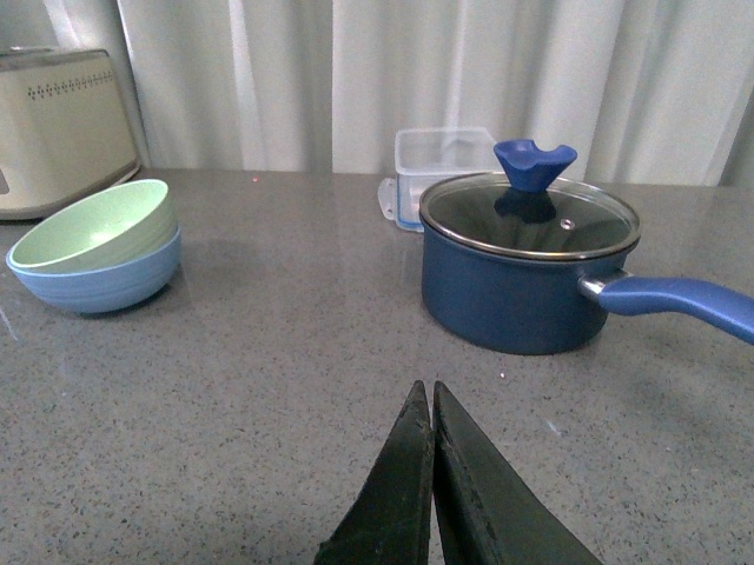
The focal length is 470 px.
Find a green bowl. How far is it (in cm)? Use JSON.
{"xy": [108, 212], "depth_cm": 45.6}
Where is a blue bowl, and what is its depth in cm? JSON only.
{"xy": [116, 287], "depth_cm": 37.2}
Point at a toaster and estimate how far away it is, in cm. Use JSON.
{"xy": [66, 135], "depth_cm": 59.8}
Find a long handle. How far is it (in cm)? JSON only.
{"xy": [627, 294], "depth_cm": 28.5}
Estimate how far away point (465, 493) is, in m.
0.069
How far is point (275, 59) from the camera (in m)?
0.681
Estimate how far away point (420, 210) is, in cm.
37.3
